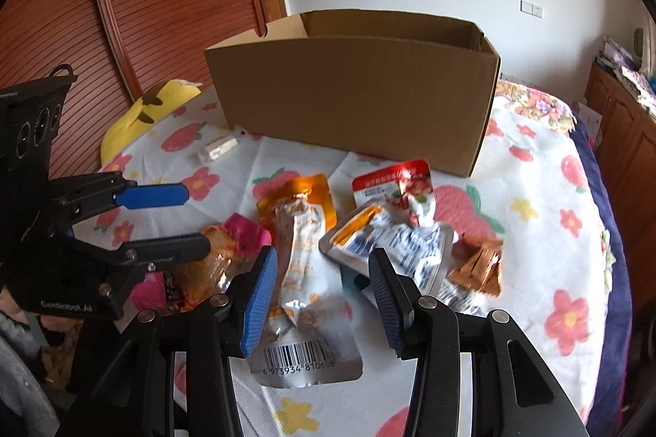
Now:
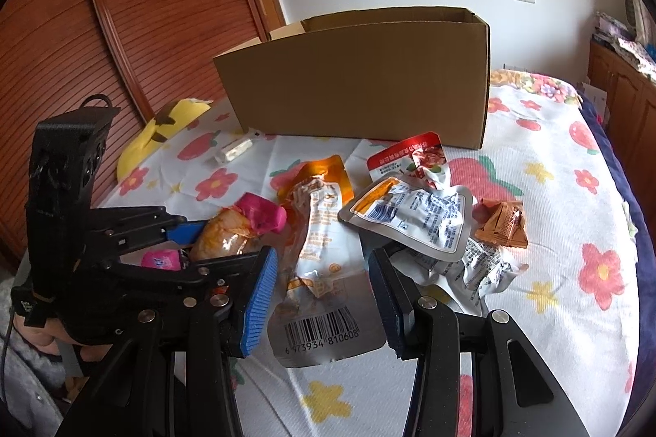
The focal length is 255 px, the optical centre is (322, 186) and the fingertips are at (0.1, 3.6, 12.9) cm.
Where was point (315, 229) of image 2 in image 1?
[297, 256]
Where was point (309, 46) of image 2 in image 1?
[306, 51]
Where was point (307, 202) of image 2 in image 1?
[290, 225]
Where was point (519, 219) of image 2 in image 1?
[495, 266]
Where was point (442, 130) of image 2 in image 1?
[433, 155]
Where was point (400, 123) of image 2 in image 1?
[391, 140]
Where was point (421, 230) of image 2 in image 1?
[397, 269]
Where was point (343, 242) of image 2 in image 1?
[324, 272]
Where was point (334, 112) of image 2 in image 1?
[324, 122]
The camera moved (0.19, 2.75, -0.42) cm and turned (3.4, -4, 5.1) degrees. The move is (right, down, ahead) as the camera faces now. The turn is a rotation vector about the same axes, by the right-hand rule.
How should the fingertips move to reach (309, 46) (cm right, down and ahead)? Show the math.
Match in image 1: (306, 51)
Lens distortion: too large to triangulate
Depth: about 21.3 cm
Right of the camera: about -1.2 cm
Down from the camera: about -13.2 cm
Offset = (right, down, depth) - fingertips = (-1.2, -13.2, 21.3) - (0.1, 3.6, 12.9) = (-1.3, -16.8, 8.4) cm
Between the fingers? no
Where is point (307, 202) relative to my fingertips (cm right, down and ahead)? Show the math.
Match in image 1: (290, 225)
Lens distortion: small
Without the rotation = (290, 225) rotated by (-3.4, 4, -5.1) degrees = (312, 242)
Disparity in y = 242 - 202 = 40 px
Pixels from centre = 242 - 186 = 56 px
Depth = (focal length * move down - pixels from centre * move ahead) / disparity = (255 * 2.75 - 56 * (-0.42)) / 40 = (701.25 - (-23.52)) / 40 = 724.77 / 40 = 18.1 cm
Right of the camera = (x - centre x) * depth / focal length = (307 - 322) * 18.1 / 255 = -1.1 cm
Down from the camera = (y - centre y) * depth / focal length = (202 - 186) * 18.1 / 255 = 1.1 cm
Offset = (right, down, depth) - fingertips = (-1.1, 1.1, 18.1) - (0.1, 3.6, 12.9) = (-1.2, -2.5, 5.2) cm
Between the fingers? no
